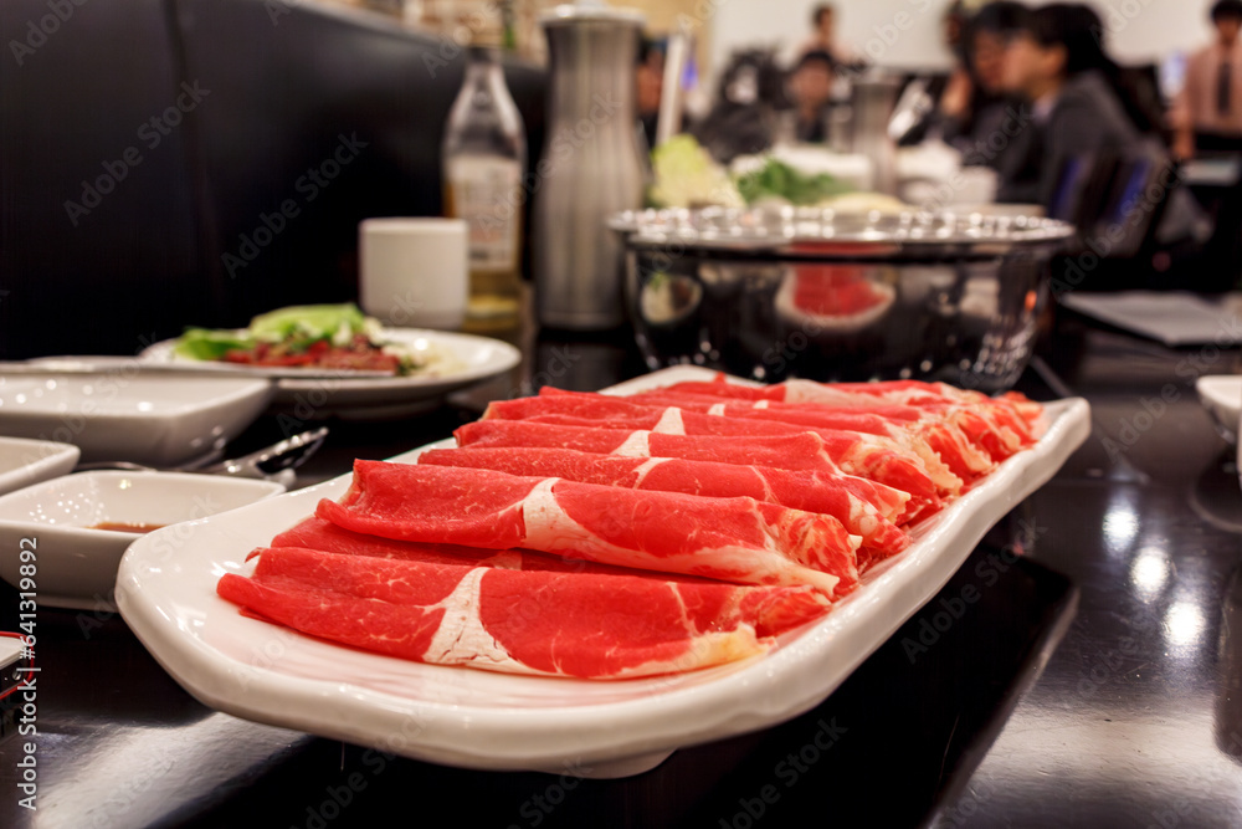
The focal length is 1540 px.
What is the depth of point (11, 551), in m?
0.570
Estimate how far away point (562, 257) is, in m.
1.083
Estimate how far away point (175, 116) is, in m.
1.007
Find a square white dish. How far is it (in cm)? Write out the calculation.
Position in the image: (534, 702)
Edges: (169, 673), (1086, 434)
Span in pixels = sqrt((1086 - 169)**2 + (673 - 434)**2) = 948 px
True span ~ 30.1 cm
Distance = focal length * true span / span in pixels = 1540 * 30.1 / 948 = 48.9 cm
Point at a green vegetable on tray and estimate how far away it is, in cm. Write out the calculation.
Position in the image: (304, 342)
Edges: (178, 339), (426, 354)
Span in pixels = sqrt((426 - 178)**2 + (354 - 339)**2) = 248 px
True span ~ 13.9 cm
Distance = focal length * true span / span in pixels = 1540 * 13.9 / 248 = 86.3 cm
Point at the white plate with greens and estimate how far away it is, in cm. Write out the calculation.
Position in the image: (348, 387)
Edges: (143, 353), (516, 364)
Span in pixels = sqrt((516 - 143)**2 + (364 - 353)**2) = 373 px
True span ~ 20.4 cm
Distance = focal length * true span / span in pixels = 1540 * 20.4 / 373 = 84.2 cm
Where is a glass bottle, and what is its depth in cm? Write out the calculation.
Position in the image: (487, 188)
Edges: (480, 46), (494, 327)
Span in pixels = sqrt((494 - 480)**2 + (327 - 46)**2) = 281 px
True span ~ 20.7 cm
Distance = focal length * true span / span in pixels = 1540 * 20.7 / 281 = 113.4 cm
